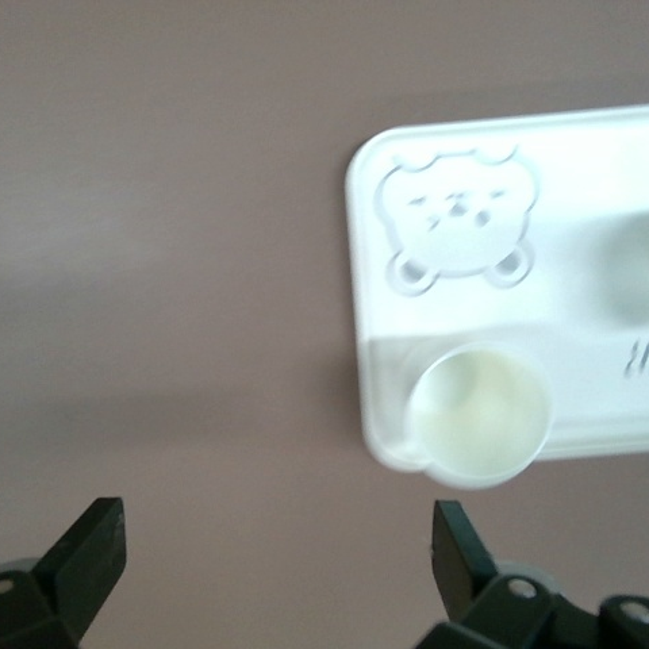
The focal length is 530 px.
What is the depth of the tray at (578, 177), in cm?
35.6
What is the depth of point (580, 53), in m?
0.322
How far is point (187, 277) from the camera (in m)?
0.347
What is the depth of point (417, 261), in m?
0.343
